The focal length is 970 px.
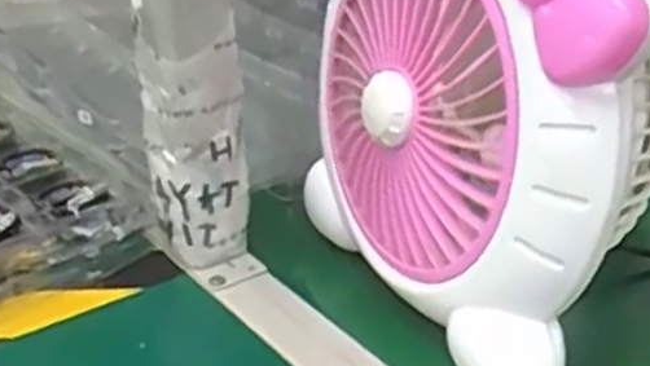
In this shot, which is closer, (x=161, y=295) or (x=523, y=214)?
(x=523, y=214)

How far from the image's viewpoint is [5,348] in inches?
21.26

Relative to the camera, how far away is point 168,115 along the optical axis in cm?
55.1

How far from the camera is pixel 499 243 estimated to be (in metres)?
0.46

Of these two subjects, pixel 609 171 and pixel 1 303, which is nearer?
pixel 609 171

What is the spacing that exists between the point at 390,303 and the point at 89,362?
0.18 meters

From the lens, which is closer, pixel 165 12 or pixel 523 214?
pixel 523 214

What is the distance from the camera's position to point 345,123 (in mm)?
576

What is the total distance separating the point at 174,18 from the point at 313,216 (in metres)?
0.16

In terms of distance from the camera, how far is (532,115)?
0.43 meters

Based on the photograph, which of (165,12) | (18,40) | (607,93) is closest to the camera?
(607,93)

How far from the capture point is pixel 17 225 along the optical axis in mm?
603

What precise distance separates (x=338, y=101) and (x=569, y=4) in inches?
8.03

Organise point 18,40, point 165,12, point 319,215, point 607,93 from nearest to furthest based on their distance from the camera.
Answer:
point 607,93, point 165,12, point 319,215, point 18,40

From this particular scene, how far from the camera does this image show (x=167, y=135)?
55.7 cm

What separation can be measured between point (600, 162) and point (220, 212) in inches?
9.96

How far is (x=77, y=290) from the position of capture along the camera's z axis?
581 millimetres

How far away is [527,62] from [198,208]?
0.23 meters

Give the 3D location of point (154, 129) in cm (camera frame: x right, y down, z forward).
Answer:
(-10.0, -3.1, 57.4)

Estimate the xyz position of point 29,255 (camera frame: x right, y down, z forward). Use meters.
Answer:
(-0.175, 0.043, 0.582)

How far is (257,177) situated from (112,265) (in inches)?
4.84

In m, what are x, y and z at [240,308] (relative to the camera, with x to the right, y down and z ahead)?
(-0.050, 0.075, 0.578)

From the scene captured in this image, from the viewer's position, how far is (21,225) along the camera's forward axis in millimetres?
605
